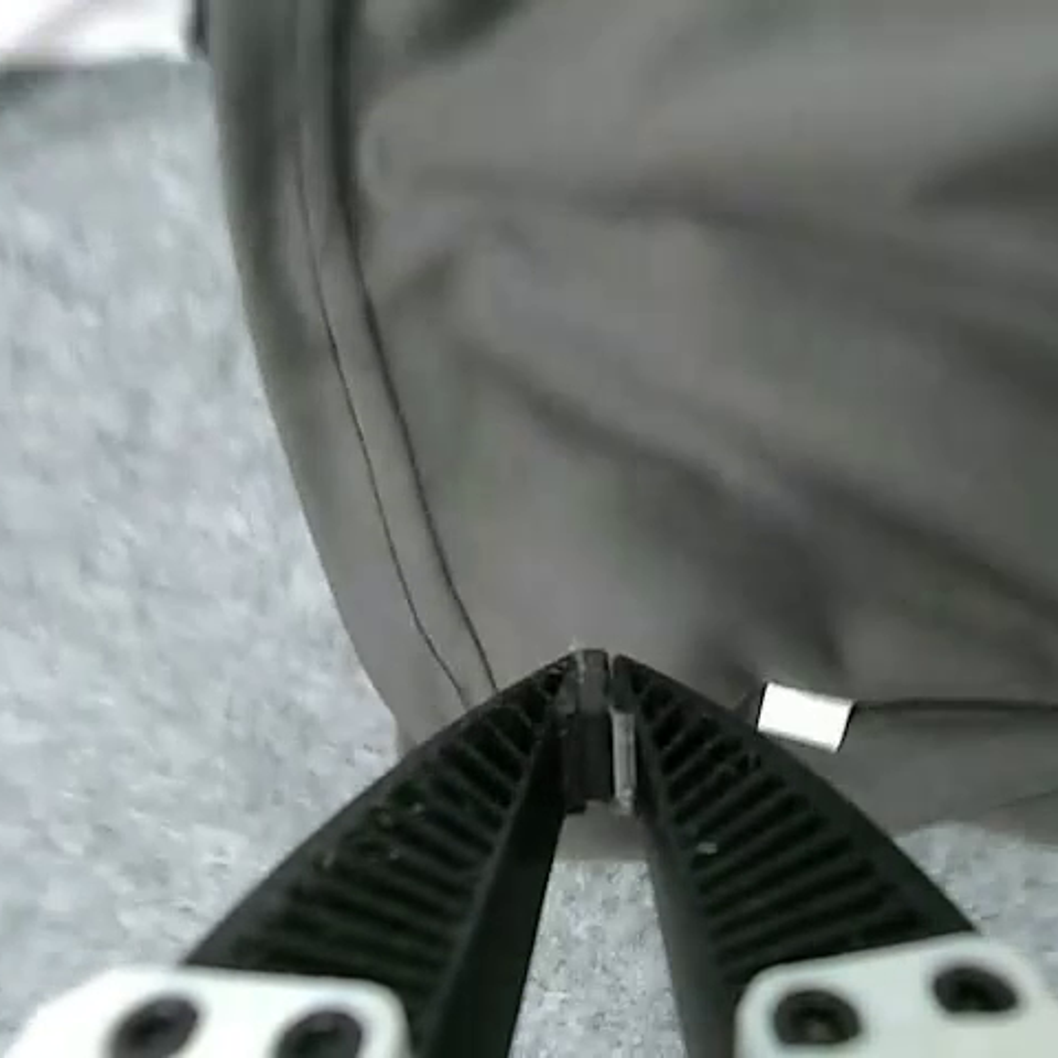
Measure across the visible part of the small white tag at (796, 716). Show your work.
Physical size ≈ 1.4 cm
Opposite edges: (758, 708), (846, 727)
Apparent size = sqrt((846 - 758)^2 + (727 - 708)^2) = 90 px
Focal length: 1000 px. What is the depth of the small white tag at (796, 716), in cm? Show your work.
Distance = focal length * physical size / apparent size = 1000 * 1.4 / 90 = 15.6 cm
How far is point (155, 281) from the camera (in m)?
0.162
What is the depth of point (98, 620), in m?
0.176
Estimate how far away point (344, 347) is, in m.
0.156
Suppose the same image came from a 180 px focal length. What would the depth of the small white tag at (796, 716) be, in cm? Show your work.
Distance = focal length * physical size / apparent size = 180 * 1.4 / 90 = 2.8 cm
